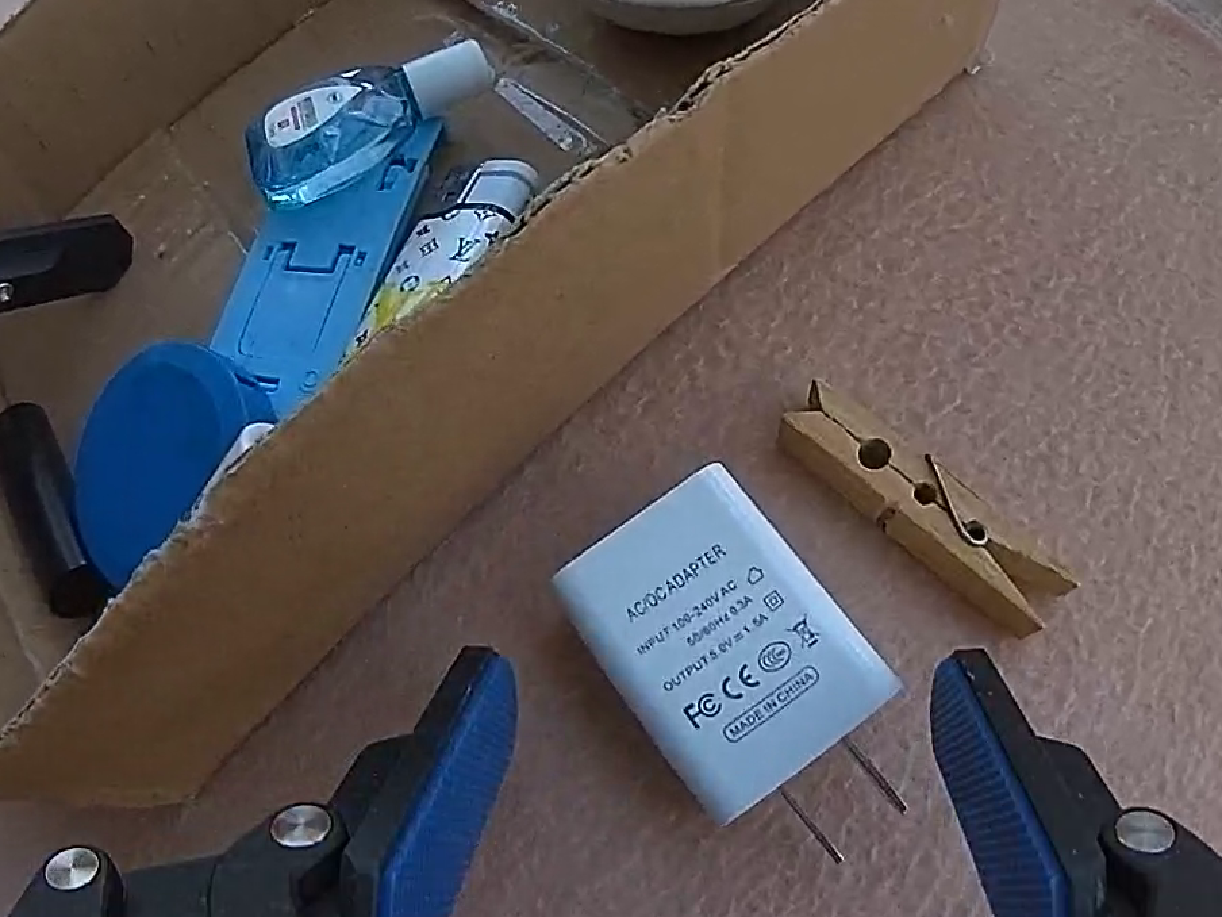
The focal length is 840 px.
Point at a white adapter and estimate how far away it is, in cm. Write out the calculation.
Position in the image: (725, 657)
Edges: (659, 748), (840, 608)
Size in pixels = √((840 - 659)² + (748 - 608)²) = 229 px
Real size ≈ 3.4 cm
Distance from the camera = focal length × real size / size in pixels = 840 × 3.4 / 229 = 12.5 cm
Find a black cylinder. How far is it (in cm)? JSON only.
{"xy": [42, 509], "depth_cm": 13.1}
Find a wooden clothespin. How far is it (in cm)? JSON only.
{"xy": [921, 509], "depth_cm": 13.8}
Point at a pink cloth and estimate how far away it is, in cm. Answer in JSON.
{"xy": [1191, 319], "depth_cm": 16.3}
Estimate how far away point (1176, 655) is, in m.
0.139
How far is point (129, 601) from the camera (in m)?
0.080
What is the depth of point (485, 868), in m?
0.129
